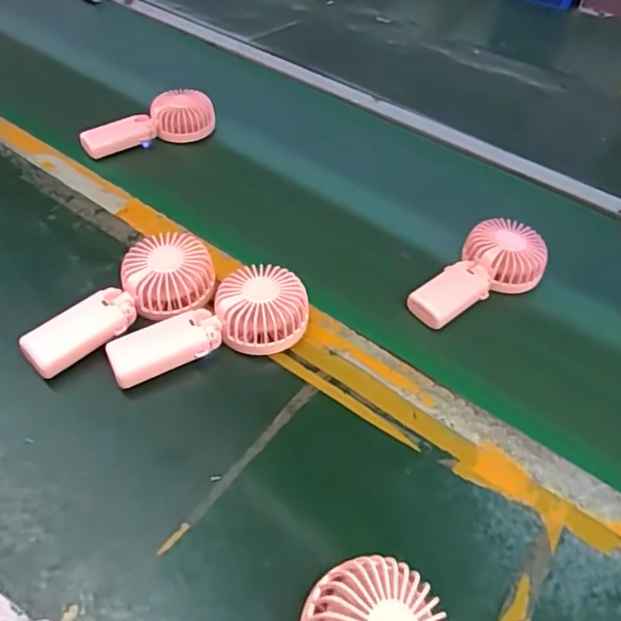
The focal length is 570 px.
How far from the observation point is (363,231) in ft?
2.20

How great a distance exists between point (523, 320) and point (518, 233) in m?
0.10

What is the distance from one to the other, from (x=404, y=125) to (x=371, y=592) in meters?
0.67

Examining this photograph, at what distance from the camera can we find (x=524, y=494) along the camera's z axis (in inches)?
19.01

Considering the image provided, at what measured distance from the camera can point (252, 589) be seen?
0.41 meters

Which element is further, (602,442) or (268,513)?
(602,442)

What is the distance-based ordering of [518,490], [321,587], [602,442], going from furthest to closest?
[602,442], [518,490], [321,587]

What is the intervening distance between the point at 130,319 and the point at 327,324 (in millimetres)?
188

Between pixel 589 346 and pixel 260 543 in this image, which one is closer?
pixel 260 543

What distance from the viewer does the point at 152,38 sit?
97.5 centimetres

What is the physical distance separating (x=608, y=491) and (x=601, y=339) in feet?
0.62

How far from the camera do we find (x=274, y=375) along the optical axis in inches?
21.03

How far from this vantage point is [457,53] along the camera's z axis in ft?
3.52

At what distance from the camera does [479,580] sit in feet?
1.42

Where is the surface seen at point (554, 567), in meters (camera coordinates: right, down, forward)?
(0.178, 0.182, 0.449)

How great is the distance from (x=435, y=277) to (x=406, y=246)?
7.1 centimetres

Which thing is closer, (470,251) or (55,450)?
(55,450)

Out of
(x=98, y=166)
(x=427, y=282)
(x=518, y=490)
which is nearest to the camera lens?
(x=518, y=490)

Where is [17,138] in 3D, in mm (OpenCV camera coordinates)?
(-383, -227, 719)

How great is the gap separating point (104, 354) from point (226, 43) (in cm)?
71.0

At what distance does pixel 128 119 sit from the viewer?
0.73 m

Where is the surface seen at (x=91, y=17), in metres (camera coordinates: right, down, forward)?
(-0.420, -0.562, 1.022)

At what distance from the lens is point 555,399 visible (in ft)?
1.83
